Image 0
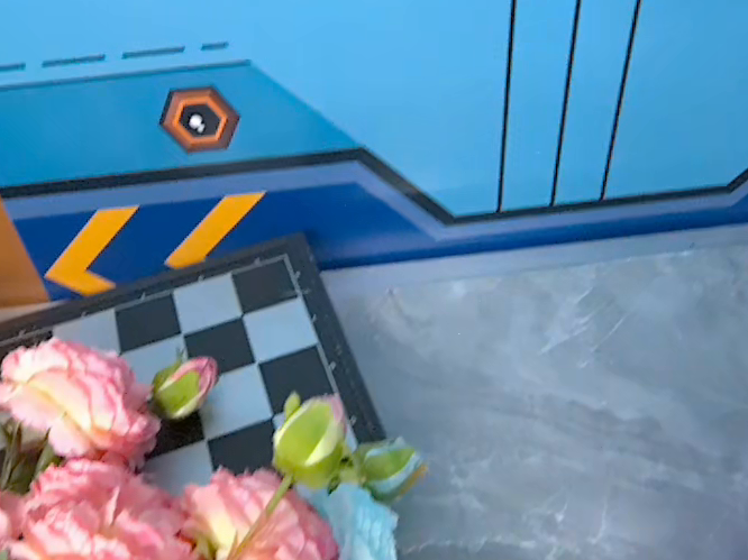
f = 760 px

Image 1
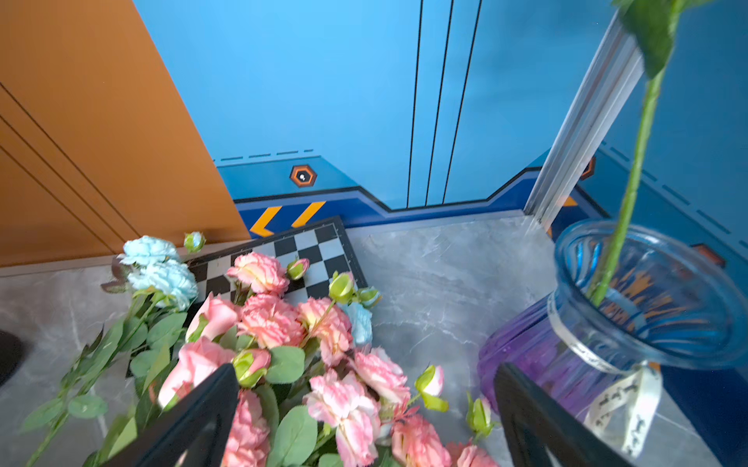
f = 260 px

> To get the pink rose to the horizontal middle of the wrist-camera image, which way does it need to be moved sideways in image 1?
Right.
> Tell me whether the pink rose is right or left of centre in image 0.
Left.
